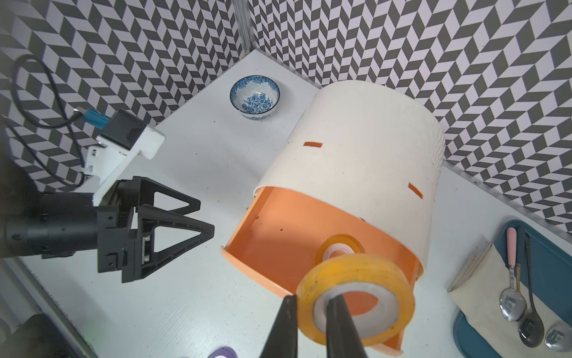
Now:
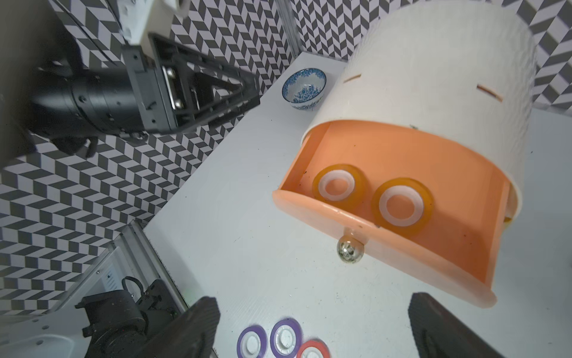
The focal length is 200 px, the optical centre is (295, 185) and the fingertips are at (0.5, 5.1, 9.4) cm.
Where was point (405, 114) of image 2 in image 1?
[356, 205]
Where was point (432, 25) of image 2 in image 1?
[373, 109]
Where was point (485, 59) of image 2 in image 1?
[411, 156]
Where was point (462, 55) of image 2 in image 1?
[398, 150]
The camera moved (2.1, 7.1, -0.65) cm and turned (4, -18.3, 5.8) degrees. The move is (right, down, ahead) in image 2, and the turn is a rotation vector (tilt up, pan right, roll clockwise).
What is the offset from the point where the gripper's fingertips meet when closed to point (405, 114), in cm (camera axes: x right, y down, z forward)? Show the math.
Match in image 1: (356, 205)
Lens distortion: small
With the camera's turn undone = (356, 205) rotated by (-4, 18.3, -5.8) degrees = (440, 213)
Disparity in y = 213 - 114 = 99 px
Pixels from centre = 213 - 185 = 28 px
Depth = (focal length · move down - pixels from centre · move ahead) / disparity = (200 · 7.1 - 28 · (-0.65)) / 99 = (1420 - (-18.2)) / 99 = 1438.2 / 99 = 14.5 cm
Right of the camera ≈ 8.0 cm
Down from the camera ≈ -4.8 cm
From the fingertips = (right, down, depth) - fingertips = (8.0, -4.8, 14.5) - (0.5, 5.1, 9.4) = (7.5, -9.9, 5.1) cm
Between the fingers? no
